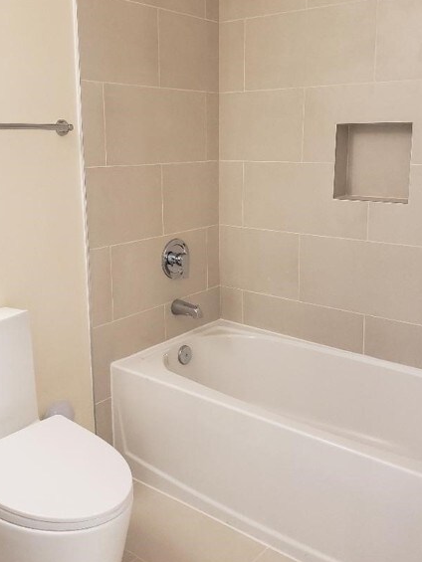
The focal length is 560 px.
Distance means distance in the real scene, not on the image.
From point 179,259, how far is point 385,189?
90 cm

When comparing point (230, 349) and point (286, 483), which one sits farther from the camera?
point (230, 349)

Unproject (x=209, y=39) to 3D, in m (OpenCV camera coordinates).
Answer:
(-0.01, -1.08, 2.44)

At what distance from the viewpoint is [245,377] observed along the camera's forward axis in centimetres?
263

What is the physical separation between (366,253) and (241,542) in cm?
117

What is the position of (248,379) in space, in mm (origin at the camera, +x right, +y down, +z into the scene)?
(173, 454, 2626)

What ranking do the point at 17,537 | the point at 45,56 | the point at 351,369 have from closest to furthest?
the point at 17,537
the point at 45,56
the point at 351,369

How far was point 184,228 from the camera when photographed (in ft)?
8.17

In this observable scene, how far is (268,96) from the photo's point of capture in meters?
2.38

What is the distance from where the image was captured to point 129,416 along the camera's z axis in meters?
2.30

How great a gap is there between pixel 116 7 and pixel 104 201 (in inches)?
28.2

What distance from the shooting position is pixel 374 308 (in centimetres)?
228

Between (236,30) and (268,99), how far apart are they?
357mm

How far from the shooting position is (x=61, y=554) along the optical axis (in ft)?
4.64

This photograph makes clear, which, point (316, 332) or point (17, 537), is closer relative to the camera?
point (17, 537)

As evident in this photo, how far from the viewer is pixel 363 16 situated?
2057 mm

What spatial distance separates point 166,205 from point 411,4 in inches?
47.4

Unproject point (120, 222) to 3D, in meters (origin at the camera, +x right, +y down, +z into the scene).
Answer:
(-0.35, -0.23, 2.19)

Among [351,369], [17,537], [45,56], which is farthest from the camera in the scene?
[351,369]

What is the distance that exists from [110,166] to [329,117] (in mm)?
895

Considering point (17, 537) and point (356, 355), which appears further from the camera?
point (356, 355)

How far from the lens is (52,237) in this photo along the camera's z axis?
1.98m

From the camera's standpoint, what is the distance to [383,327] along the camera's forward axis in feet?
7.43
